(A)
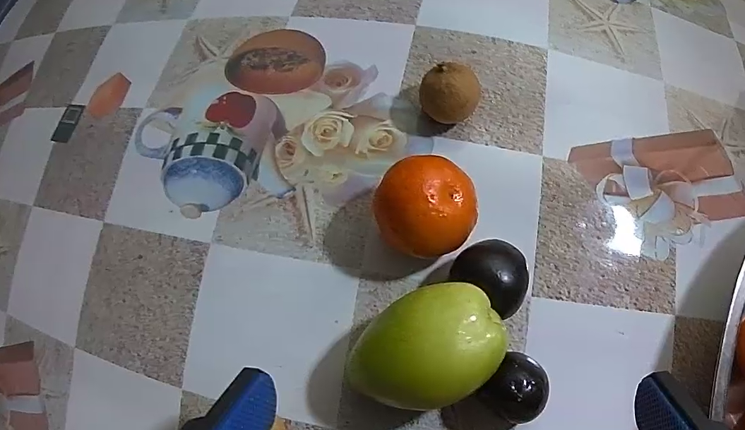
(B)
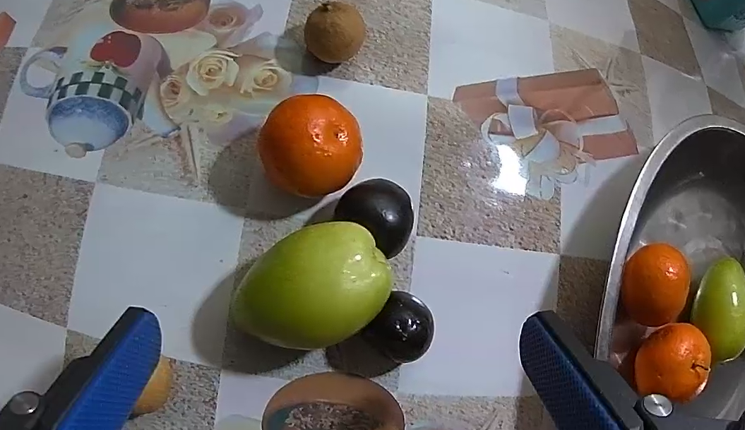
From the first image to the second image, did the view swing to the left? no
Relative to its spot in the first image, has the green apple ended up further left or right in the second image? left
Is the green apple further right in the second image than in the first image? no
